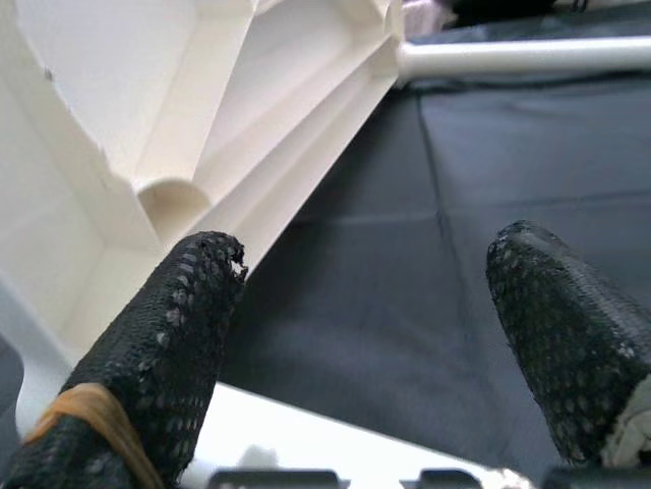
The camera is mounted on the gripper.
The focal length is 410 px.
| deeper object, the surface at 405,133 vs the surface at 545,389 | surface at 405,133 |
| deeper object, the surface at 165,402 vs the surface at 224,241 | surface at 224,241 |
| deeper object, the surface at 504,60 vs the surface at 383,310 | surface at 504,60 |
| viewer distance to the surface at 191,272 (cm) | 8 |
